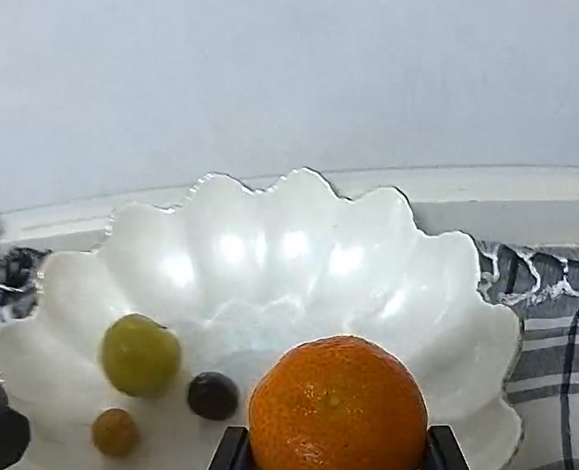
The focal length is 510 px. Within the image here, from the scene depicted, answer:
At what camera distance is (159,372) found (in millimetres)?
268

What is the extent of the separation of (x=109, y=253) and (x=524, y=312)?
0.902 ft

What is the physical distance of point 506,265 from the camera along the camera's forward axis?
0.326m

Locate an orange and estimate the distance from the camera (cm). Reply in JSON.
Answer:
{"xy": [338, 426], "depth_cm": 10.0}

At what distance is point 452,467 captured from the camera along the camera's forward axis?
0.091m

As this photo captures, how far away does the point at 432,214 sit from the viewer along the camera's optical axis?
34.7cm

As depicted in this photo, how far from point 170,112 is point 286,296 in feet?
0.479

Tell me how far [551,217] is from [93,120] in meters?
0.337

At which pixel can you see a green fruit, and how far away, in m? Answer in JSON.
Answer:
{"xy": [141, 355], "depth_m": 0.265}

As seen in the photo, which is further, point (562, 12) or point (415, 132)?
point (415, 132)

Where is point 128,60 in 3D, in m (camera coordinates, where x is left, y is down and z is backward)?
(0.105, -0.115, -0.306)

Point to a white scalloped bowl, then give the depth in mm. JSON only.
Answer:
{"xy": [297, 264], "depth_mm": 332}

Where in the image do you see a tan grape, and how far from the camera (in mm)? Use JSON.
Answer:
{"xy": [116, 433], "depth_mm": 250}

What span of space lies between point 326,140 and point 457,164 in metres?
0.094

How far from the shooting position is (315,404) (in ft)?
0.340

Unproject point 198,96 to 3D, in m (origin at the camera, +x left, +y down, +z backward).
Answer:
(0.060, -0.091, -0.322)

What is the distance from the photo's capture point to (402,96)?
31.5cm

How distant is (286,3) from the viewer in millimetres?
281

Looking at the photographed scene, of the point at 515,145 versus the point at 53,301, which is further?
the point at 515,145

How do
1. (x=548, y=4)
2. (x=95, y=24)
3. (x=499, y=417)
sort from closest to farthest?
1. (x=499, y=417)
2. (x=548, y=4)
3. (x=95, y=24)

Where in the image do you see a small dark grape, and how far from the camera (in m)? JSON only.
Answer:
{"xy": [212, 393], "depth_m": 0.258}

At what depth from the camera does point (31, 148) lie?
0.347 meters
